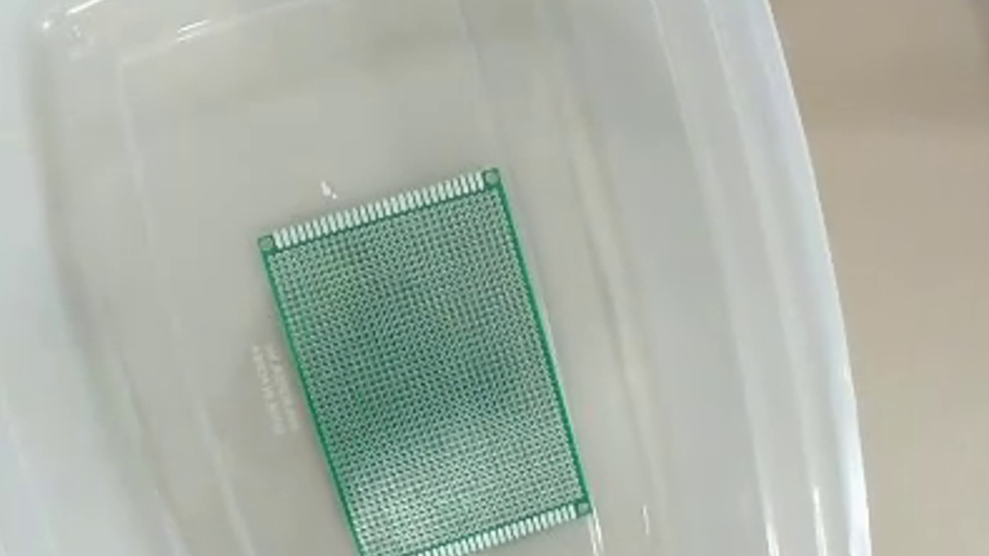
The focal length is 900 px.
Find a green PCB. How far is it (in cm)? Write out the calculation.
Location: (414, 326)
Edges: (377, 202), (479, 548)
Size in the image = √((479 - 377)² + (548 - 202)²) = 361 px
Real size ≈ 11.9 cm
Depth = focal length · real size / size in the image = 900 · 11.9 / 361 = 29.7 cm
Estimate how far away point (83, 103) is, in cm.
25.6
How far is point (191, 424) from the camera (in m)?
0.282
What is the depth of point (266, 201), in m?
0.274
